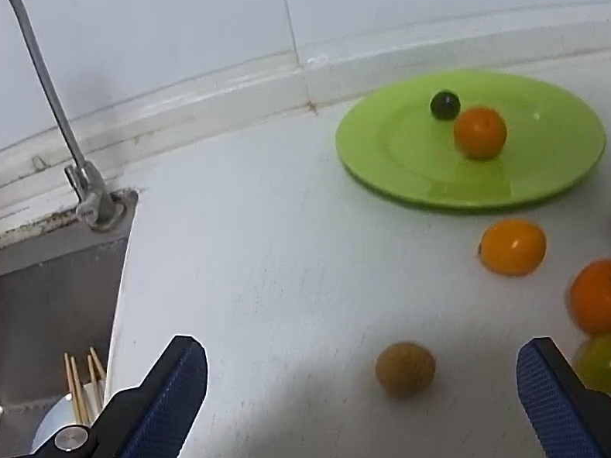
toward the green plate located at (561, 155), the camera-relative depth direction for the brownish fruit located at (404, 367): farther
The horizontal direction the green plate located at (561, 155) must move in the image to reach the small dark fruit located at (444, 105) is left.
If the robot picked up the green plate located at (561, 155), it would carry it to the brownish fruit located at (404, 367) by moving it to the left in the frame.
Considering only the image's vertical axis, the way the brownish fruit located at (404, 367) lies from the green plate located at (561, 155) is down.
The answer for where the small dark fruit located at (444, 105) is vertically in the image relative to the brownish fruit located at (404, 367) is up.
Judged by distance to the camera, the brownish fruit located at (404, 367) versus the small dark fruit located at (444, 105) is closer.
